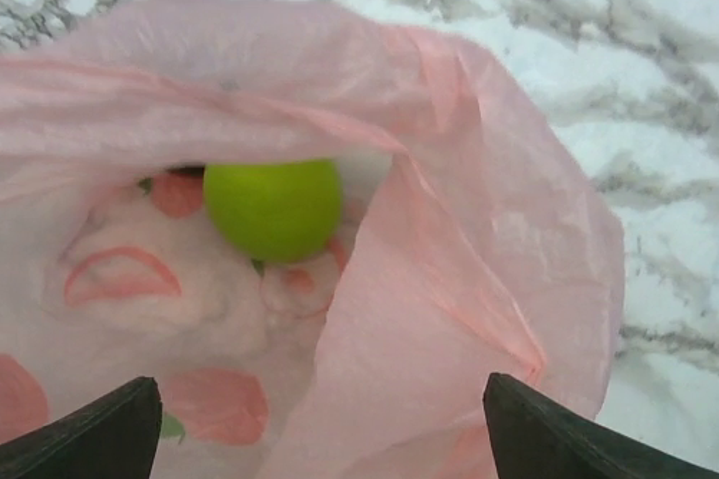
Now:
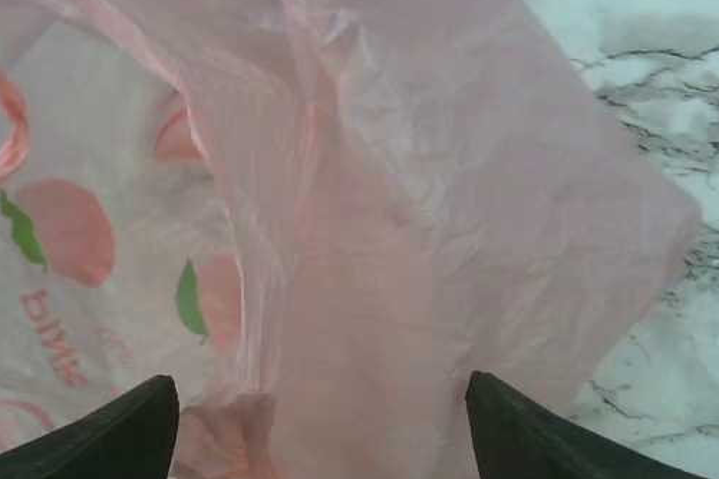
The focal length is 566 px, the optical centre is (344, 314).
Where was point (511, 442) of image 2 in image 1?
on the gripper
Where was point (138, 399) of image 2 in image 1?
on the gripper
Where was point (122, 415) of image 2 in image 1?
on the gripper
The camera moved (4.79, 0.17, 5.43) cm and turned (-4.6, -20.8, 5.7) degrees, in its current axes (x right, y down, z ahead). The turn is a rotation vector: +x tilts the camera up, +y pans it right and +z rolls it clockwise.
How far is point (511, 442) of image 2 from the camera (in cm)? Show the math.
In image 1: it moves with the camera, so can't triangulate
Depth by eye ≈ 11.2 cm
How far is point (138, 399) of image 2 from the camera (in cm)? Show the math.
In image 1: it moves with the camera, so can't triangulate
Depth by eye ≈ 12.4 cm
